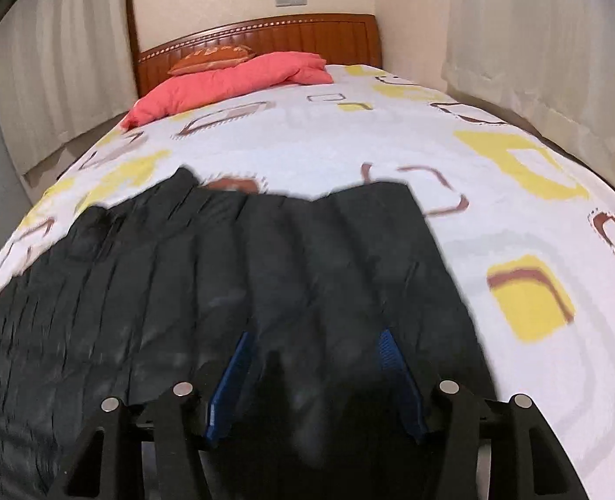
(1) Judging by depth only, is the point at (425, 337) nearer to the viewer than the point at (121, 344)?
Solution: Yes
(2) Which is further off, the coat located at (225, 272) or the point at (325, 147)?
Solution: The point at (325, 147)
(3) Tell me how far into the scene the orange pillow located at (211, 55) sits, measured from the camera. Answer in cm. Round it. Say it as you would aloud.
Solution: Eighty-seven centimetres
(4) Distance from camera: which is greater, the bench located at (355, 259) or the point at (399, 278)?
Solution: No bench visible
